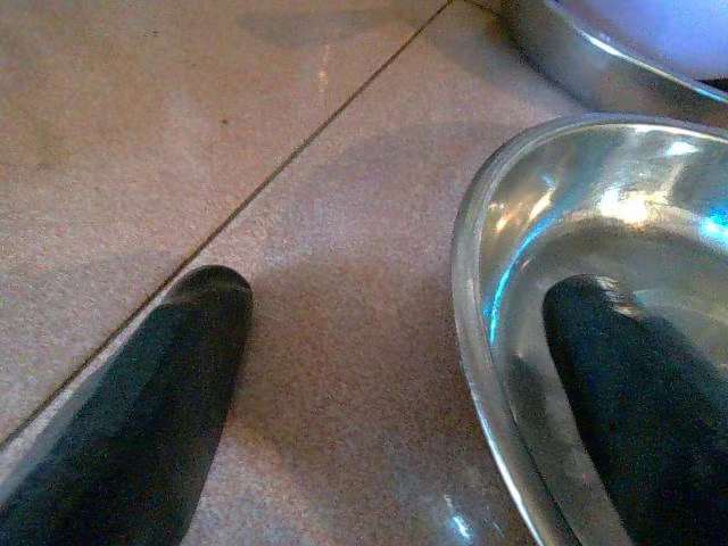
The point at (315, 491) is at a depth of 3.6 inches.
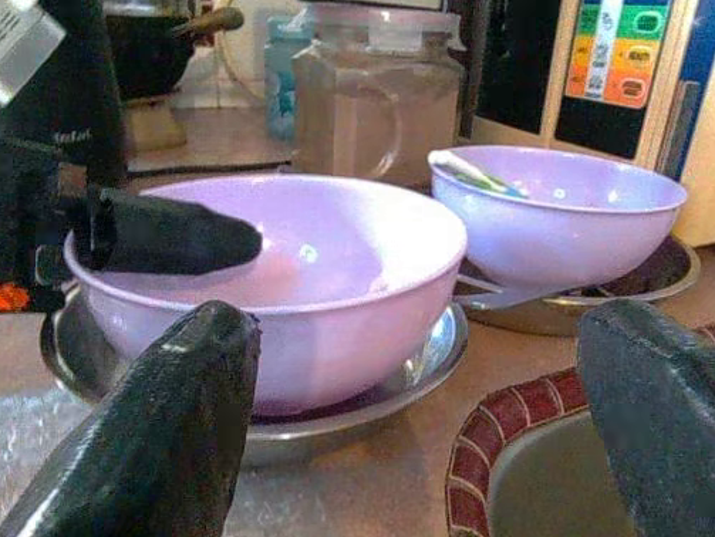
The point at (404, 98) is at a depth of 16.8 inches.
